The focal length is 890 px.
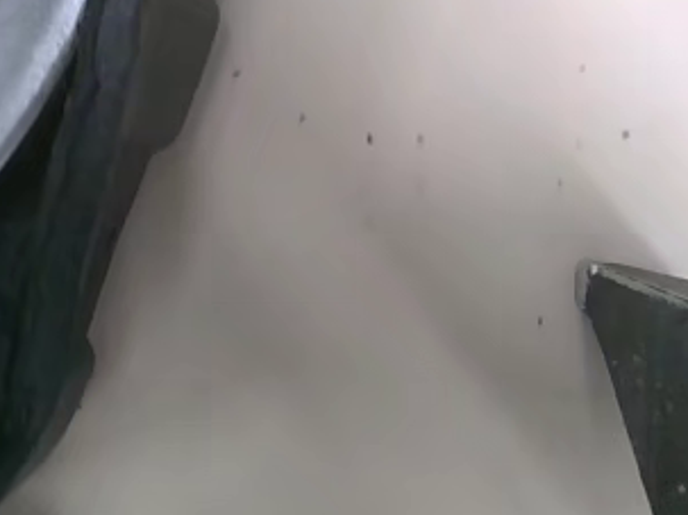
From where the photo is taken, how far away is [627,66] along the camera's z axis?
10.2 centimetres

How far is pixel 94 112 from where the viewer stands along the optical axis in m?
0.080

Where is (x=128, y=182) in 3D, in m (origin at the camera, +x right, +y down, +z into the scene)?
(-0.022, -0.007, 0.087)

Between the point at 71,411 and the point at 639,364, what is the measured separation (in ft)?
0.199

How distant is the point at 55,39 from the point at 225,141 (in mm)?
33

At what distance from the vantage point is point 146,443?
11.2cm

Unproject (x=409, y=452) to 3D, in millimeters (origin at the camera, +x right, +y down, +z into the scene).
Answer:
(7, 22, 106)

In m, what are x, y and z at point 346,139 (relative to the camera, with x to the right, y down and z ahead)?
(0.000, -0.014, 0.106)

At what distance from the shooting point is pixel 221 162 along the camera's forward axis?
4.24 inches

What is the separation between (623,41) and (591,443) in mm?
45

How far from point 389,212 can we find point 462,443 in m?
0.028

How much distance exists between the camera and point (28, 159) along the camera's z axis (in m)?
0.082

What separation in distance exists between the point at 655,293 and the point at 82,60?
0.189 feet

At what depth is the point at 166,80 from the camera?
0.286 feet

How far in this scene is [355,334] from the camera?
108mm

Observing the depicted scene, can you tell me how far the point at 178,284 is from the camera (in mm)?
110

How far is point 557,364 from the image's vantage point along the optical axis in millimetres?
106

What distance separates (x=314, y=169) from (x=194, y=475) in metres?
0.041
